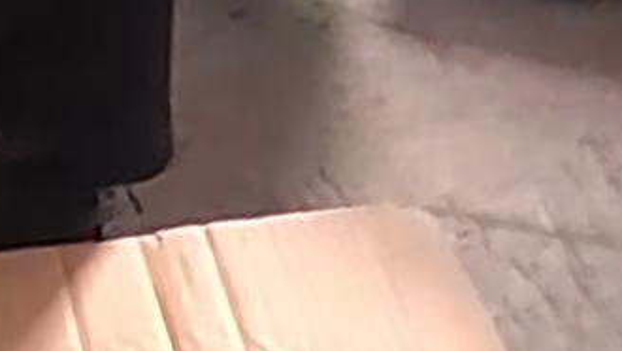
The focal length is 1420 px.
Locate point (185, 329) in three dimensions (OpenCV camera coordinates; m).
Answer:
(-0.057, 0.069, 0.648)

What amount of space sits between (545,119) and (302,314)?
37.8 cm

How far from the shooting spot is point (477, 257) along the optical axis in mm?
892

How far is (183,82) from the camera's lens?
3.031 feet

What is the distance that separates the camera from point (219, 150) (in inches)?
35.72

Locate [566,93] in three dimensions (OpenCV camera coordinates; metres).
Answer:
(0.181, -0.059, 1.019)

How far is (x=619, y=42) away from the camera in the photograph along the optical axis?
3.498ft

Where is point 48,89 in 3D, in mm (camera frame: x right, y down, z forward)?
(-138, -45, 742)

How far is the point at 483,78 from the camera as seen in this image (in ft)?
3.34

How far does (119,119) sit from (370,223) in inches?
5.52

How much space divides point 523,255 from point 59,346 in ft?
1.22

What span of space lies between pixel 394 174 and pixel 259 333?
11.96 inches

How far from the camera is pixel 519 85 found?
1017 mm

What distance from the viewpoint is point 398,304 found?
67.6cm

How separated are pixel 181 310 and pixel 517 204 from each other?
1.125ft

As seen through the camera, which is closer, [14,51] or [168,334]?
[168,334]

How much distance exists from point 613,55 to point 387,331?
463 millimetres

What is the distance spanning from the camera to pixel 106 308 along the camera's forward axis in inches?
25.51

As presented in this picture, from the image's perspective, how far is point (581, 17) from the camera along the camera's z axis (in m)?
1.08

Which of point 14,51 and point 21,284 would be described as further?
point 14,51
